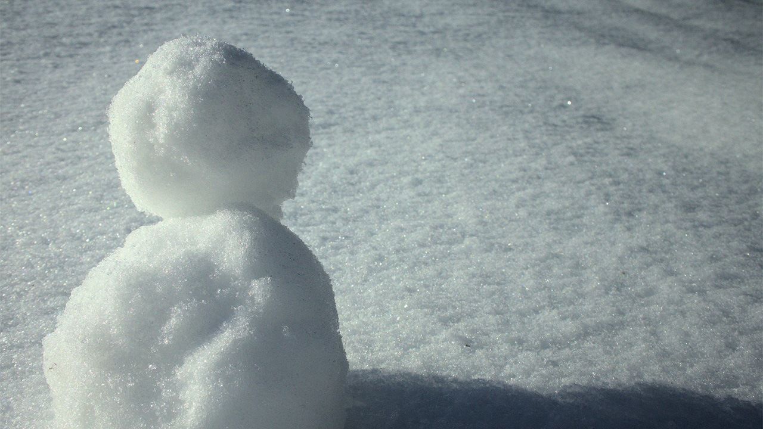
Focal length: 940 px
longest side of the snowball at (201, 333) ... 12.0cm.
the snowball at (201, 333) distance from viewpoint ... 37.8cm.
